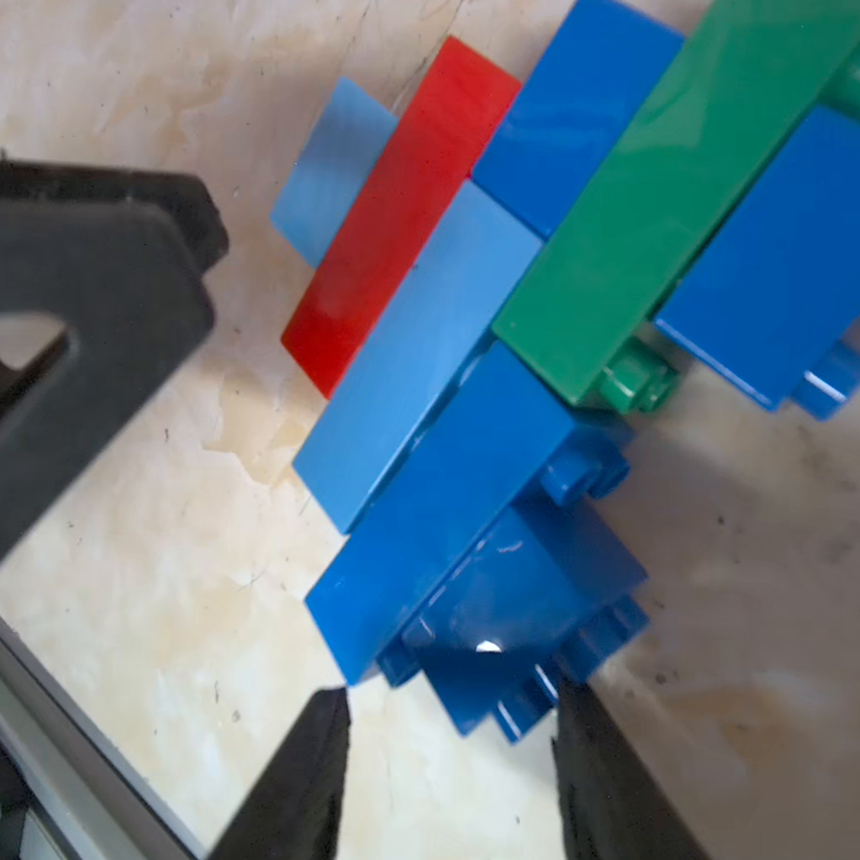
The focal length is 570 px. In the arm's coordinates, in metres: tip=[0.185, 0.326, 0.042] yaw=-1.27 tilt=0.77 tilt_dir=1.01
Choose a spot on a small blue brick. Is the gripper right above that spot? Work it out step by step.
Small blue brick: pixel (513, 606)
Where the gripper would land: (454, 728)
Error right in the image ≈ 0.010 m
Error up in the image ≈ 0.020 m
Image right, in the arm's axes = (cos(yaw), sin(yaw)) = (cos(-1.27), sin(-1.27)) = (0.296, -0.955)
Image up, in the arm's axes = (-sin(yaw), cos(yaw)) = (0.955, 0.296)
Move = error right × image right + error up × image up = 0.010 × (0.296, -0.955) + 0.020 × (0.955, 0.296) = (0.022, -0.004) m
Goal = tip + move = (0.185, 0.326) + (0.022, -0.004) = (0.207, 0.322) m
Length of the move = √(0.022² + (-0.004)²) = 0.022 m
Lined up (within 0.02 m)? 0.022 ≥ 0.02, so no
